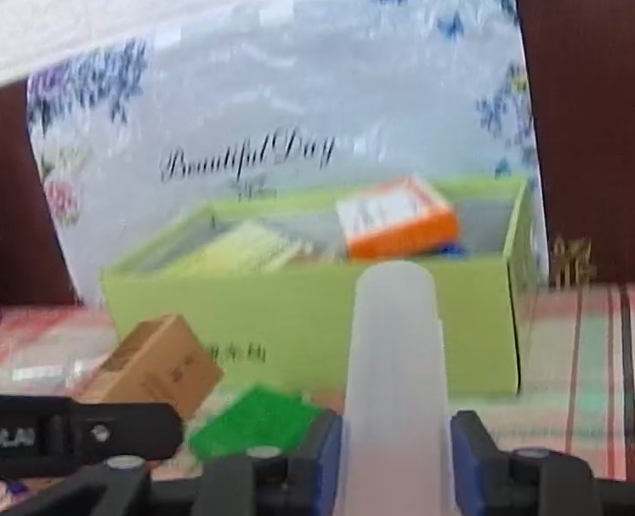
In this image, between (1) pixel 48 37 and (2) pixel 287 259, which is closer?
(2) pixel 287 259

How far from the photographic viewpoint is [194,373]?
203 mm

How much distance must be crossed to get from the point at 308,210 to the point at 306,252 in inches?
1.41

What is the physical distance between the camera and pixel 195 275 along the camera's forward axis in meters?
0.39

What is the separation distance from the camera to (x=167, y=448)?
158 millimetres

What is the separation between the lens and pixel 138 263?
46.1cm

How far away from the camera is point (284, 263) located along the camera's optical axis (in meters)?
0.48

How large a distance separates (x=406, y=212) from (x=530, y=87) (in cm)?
14.5

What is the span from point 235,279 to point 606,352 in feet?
0.76

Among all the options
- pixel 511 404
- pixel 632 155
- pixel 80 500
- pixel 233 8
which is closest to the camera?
pixel 80 500

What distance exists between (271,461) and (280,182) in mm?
438

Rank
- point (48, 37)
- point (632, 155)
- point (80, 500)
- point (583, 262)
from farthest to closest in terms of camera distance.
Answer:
point (48, 37)
point (583, 262)
point (632, 155)
point (80, 500)

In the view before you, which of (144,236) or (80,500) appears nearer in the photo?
(80,500)

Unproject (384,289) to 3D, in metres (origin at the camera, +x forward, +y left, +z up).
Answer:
(0.179, -0.019, -0.009)

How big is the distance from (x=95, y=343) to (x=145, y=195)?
0.473 ft

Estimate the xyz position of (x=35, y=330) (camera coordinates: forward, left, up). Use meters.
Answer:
(0.608, 0.295, -0.072)

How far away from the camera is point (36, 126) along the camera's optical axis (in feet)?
1.97

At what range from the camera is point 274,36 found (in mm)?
485

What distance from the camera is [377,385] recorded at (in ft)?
0.47

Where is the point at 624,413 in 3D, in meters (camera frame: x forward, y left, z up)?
(0.306, -0.165, -0.085)

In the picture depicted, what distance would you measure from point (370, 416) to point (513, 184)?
35.0 centimetres

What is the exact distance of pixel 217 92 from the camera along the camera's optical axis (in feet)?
1.70

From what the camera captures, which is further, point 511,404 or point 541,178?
point 541,178
